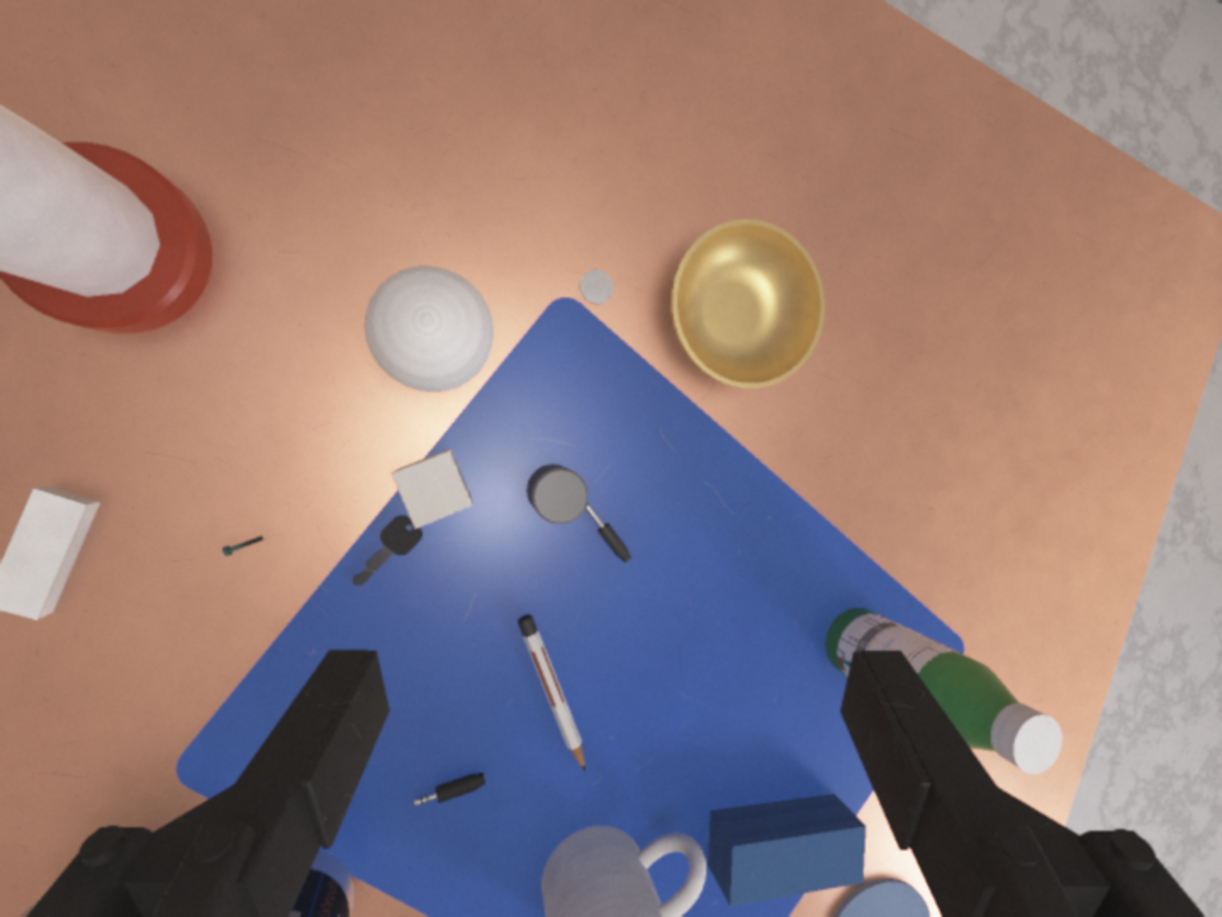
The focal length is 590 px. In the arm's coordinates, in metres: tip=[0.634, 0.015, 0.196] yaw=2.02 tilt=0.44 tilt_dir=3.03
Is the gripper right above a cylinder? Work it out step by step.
Cylinder: at (557, 493)
Where the gripper would land: (514, 505)
Error right in the picture ≈ 0.021 m
Error up in the picture ≈ 0.011 m
Picture right, in the arm's axes = (cos(yaw), sin(yaw)) = (cos(2.02), sin(2.02)) = (-0.434, 0.901)
Picture up, in the arm's axes = (-sin(yaw), cos(yaw)) = (-0.901, -0.434)
Move = error right × picture right + error up × picture up = 0.021 × (-0.434, 0.901) + 0.011 × (-0.901, -0.434) = (-0.019, 0.014) m
Goal = tip + move = (0.634, 0.015) + (-0.019, 0.014) = (0.615, 0.029) m
Length of the move = √((-0.019)² + 0.014²) = 0.024 m
Lined up (within 0.02 m)? 0.024 ≥ 0.02, so no
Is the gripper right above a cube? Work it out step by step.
Cube: at (431, 488)
Where the gripper would land: (514, 505)
Error right in the picture ≈ -0.047 m
Error up in the picture ≈ 0.015 m
Picture right, in the arm's axes = (cos(yaw), sin(yaw)) = (cos(2.02), sin(2.02)) = (-0.434, 0.901)
Picture up, in the arm's axes = (-sin(yaw), cos(yaw)) = (-0.901, -0.434)
Move = error right × picture right + error up × picture up = -0.047 × (-0.434, 0.901) + 0.015 × (-0.901, -0.434) = (0.007, -0.049) m
Goal = tip + move = (0.634, 0.015) + (0.007, -0.049) = (0.641, -0.034) m
Length of the move = √(0.007² + (-0.049)²) = 0.049 m
Lined up (within 0.02 m)? 0.049 ≥ 0.02, so no
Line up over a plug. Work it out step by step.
Plug: at (610, 535)
Where the gripper would land: (514, 505)
Error right in the picture ≈ 0.059 m
Error up in the picture ≈ -0.021 m
Picture right, in the arm's axes = (cos(yaw), sin(yaw)) = (cos(2.02), sin(2.02)) = (-0.434, 0.901)
Picture up, in the arm's axes = (-sin(yaw), cos(yaw)) = (-0.901, -0.434)
Move = error right × picture right + error up × picture up = 0.059 × (-0.434, 0.901) + (-0.021) × (-0.901, -0.434) = (-0.007, 0.062) m
Goal = tip + move = (0.634, 0.015) + (-0.007, 0.062) = (0.627, 0.077) m
Length of the move = √((-0.007)² + 0.062²) = 0.062 m
Lined up to begin with (within 0.02 m)? 0.062 ≥ 0.02, so no
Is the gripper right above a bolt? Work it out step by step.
Bolt: at (229, 551)
Where the gripper would land: (514, 505)
Error right in the picture ≈ -0.158 m
Error up in the picture ≈ -0.021 m
Picture right, in the arm's axes = (cos(yaw), sin(yaw)) = (cos(2.02), sin(2.02)) = (-0.434, 0.901)
Picture up, in the arm's axes = (-sin(yaw), cos(yaw)) = (-0.901, -0.434)
Move = error right × picture right + error up × picture up = -0.158 × (-0.434, 0.901) + (-0.021) × (-0.901, -0.434) = (0.087, -0.133) m
Goal = tip + move = (0.634, 0.015) + (0.087, -0.133) = (0.721, -0.118) m
Length of the move = √(0.087² + (-0.133)²) = 0.159 m
Lined up (within 0.02 m)? 0.159 ≥ 0.02, so no
